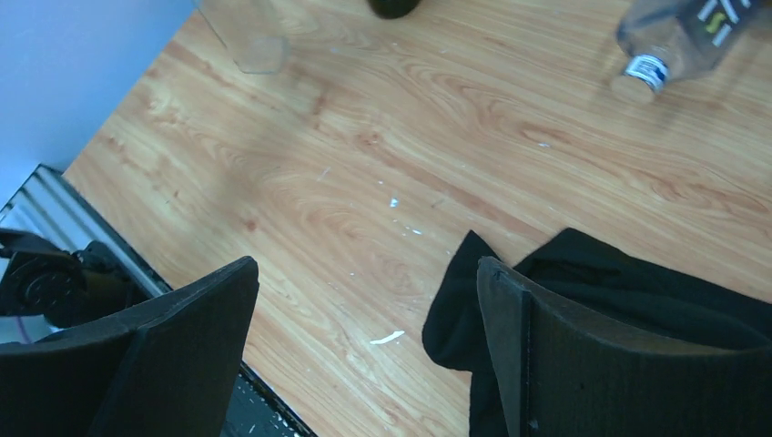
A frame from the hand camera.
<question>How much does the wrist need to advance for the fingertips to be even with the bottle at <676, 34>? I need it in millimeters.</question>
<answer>approx. 205 mm</answer>
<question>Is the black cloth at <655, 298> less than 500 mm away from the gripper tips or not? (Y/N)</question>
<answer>Y</answer>
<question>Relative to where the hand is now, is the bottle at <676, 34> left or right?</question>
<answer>right</answer>
